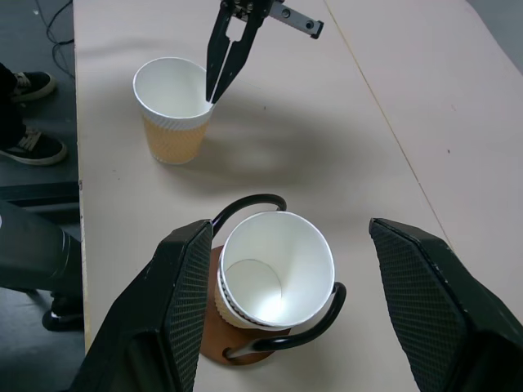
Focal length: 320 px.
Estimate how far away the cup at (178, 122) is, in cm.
30.8
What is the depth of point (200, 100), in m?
0.316
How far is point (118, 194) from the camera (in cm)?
31.3
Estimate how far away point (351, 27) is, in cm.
55.8
